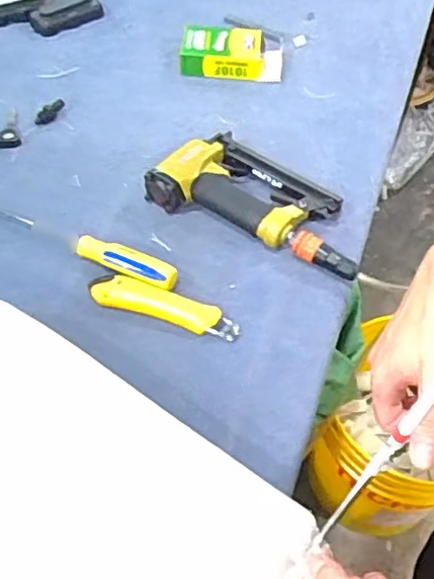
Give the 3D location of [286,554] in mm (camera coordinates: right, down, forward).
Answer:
(53, 199, 465)

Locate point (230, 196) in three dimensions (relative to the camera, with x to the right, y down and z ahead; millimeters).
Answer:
(15, -107, 731)

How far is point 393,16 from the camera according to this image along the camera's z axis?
1.05 metres

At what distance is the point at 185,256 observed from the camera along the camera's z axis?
0.70 meters

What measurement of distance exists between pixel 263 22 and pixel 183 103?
0.26 metres

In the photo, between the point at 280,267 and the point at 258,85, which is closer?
the point at 280,267

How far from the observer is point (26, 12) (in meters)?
0.99

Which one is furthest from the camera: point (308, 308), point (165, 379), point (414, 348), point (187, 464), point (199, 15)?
point (199, 15)

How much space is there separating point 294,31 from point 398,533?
3.129 ft

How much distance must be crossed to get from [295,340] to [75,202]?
12.27 inches

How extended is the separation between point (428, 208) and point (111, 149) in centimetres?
142.9

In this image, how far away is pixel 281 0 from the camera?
1058mm

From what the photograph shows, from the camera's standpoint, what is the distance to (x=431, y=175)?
2.02m

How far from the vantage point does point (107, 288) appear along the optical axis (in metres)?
0.65

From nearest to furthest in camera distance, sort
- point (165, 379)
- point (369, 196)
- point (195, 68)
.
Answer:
point (165, 379)
point (369, 196)
point (195, 68)

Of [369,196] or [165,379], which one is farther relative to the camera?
[369,196]

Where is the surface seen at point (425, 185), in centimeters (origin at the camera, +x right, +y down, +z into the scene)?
(66.7, -33.1, 201.6)

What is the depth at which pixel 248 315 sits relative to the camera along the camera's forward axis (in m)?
0.65

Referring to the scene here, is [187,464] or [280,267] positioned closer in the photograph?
[187,464]

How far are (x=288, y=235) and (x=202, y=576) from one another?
1.234 ft

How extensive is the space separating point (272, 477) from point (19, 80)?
0.66 metres

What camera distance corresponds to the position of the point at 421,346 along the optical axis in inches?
18.26

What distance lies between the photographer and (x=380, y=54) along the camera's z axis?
38.51 inches
